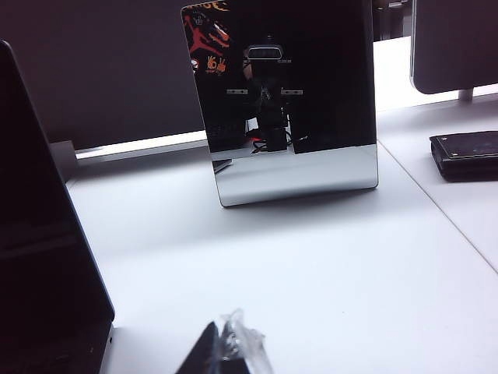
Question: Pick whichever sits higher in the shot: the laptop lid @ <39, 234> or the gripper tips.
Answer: The laptop lid @ <39, 234>.

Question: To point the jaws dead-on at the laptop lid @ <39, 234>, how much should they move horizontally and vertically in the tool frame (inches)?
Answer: Left: 5.5 in; down: 2.8 in.

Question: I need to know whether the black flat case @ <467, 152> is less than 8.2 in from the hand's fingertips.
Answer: No.

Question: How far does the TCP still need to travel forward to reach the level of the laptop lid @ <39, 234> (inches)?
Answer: Approximately 4.8 in.

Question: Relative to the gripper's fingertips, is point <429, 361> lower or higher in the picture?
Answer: Lower.

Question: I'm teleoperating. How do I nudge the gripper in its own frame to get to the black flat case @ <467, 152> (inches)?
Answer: Right: 10.2 in; down: 4.2 in; forward: 12.9 in.

